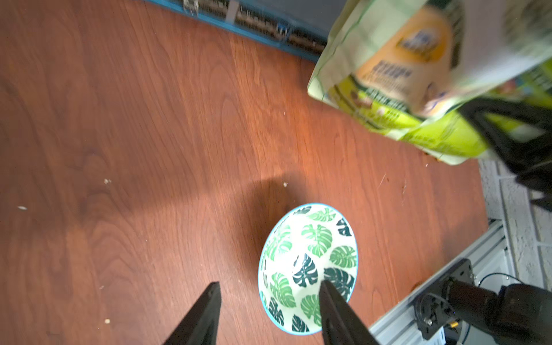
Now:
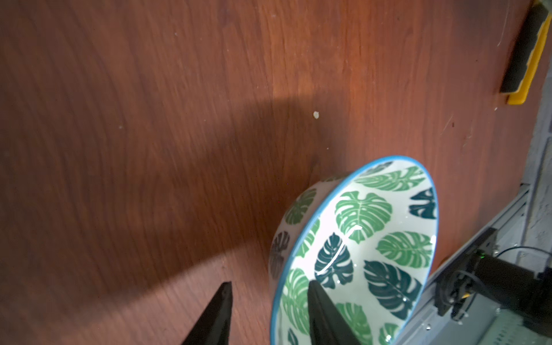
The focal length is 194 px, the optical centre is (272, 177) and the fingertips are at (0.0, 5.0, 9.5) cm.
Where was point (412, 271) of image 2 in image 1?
[348, 270]
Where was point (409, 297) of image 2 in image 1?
[347, 287]
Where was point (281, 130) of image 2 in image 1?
[266, 193]
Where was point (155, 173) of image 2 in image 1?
[208, 218]
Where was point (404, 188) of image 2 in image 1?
[330, 219]
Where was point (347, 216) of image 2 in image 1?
[310, 240]
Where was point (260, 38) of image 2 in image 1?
[253, 155]
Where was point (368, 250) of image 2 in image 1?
[325, 261]
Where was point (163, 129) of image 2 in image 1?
[212, 198]
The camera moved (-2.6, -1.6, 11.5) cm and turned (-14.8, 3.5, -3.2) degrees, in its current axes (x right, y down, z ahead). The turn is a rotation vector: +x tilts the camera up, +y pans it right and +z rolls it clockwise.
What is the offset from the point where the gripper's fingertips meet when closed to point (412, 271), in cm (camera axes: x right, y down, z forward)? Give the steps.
In image 1: (348, 270)
Lens distortion: small
Corrected for the turn = (348, 270) rotated by (14.8, -3.5, 3.2) degrees = (326, 216)
Parallax in x = 326 - 412 = -86 px
Pixels from centre = 326 - 272 = 54 px
Depth = (focal length × move right - pixels from centre × move ahead) / parallax = (194 × (-2.6) - 54 × 11.5) / (-86) = (-504.4 - 621) / (-86) = -1125.4 / (-86) = 13.1 cm
Right of the camera ≈ 9.5 cm
Down from the camera ≈ 5.9 cm
Offset = (right, down, depth) - fingertips = (9.5, 5.9, 13.1) - (0.0, 5.0, 9.5) = (9.5, 0.9, 3.6) cm
Is that point where the fingertips would close? no
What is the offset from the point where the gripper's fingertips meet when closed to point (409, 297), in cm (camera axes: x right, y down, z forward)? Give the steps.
In image 1: (347, 287)
Lens distortion: small
Corrected for the turn = (347, 287) rotated by (14.8, -3.5, 3.2) degrees = (323, 230)
Parallax in x = 323 - 409 = -86 px
Pixels from centre = 323 - 272 = 51 px
Depth = (focal length × move right - pixels from centre × move ahead) / parallax = (194 × (-2.6) - 51 × 11.5) / (-86) = (-504.4 - 586.5) / (-86) = -1090.9 / (-86) = 12.7 cm
Right of the camera ≈ 9.0 cm
Down from the camera ≈ 7.4 cm
Offset = (right, down, depth) - fingertips = (9.0, 7.4, 12.7) - (0.0, 5.0, 9.5) = (9.0, 2.4, 3.2) cm
Is that point where the fingertips would close? no
